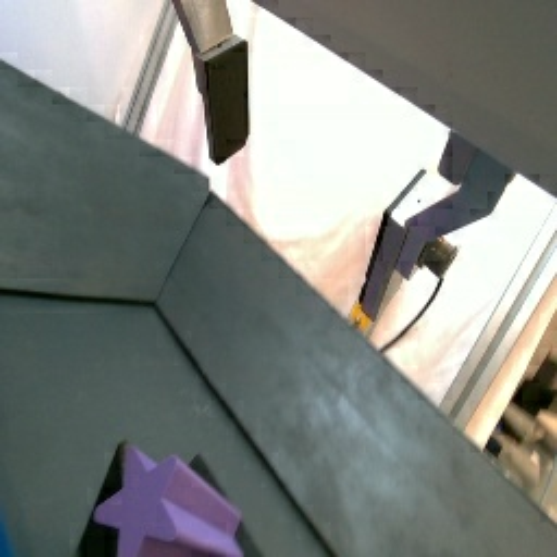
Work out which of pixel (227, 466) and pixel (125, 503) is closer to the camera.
pixel (125, 503)
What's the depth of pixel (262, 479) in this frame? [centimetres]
40.8
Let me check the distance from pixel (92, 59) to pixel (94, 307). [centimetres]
63.6
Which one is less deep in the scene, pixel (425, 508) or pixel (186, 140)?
pixel (425, 508)
